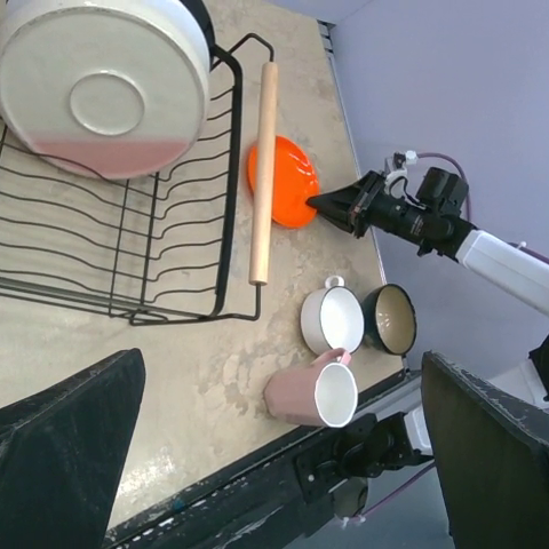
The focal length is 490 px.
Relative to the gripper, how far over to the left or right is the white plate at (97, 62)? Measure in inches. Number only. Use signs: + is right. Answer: -7.3
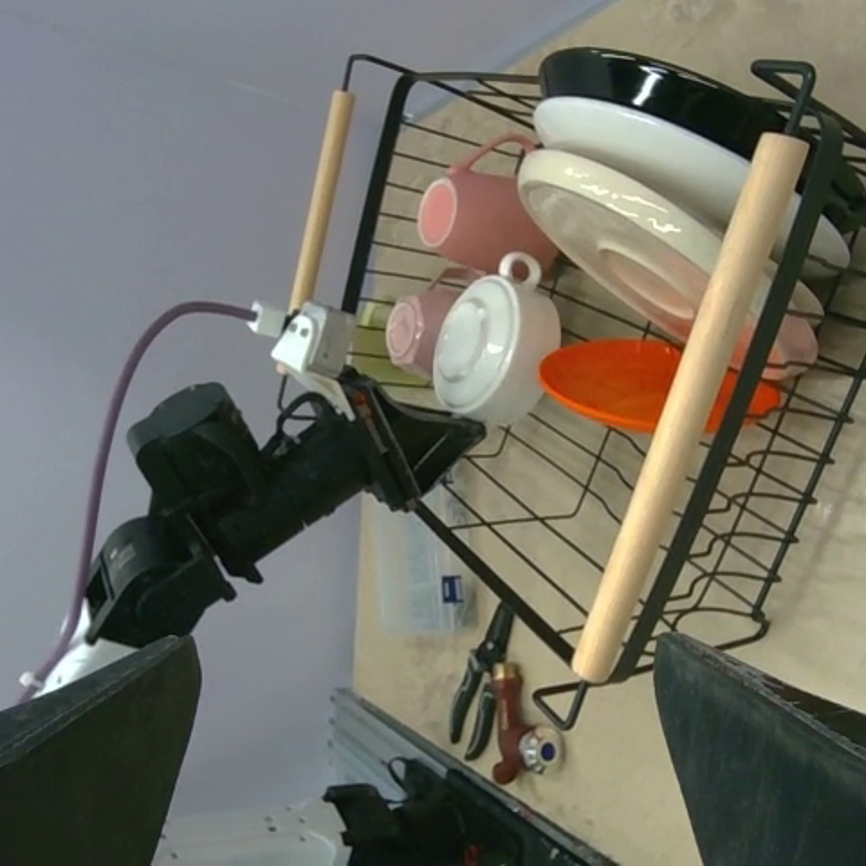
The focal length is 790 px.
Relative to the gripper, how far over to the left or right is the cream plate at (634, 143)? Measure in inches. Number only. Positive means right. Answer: 4.1
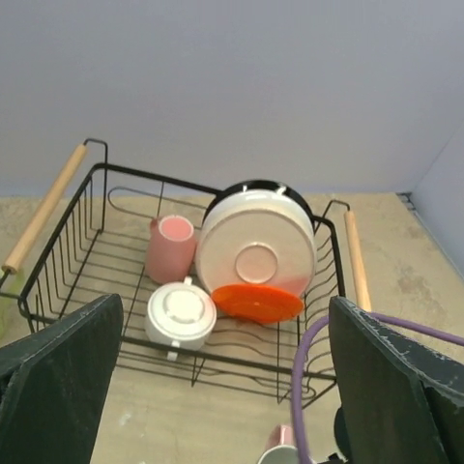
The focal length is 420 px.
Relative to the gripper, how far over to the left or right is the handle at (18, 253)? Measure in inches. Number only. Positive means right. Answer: -10.0
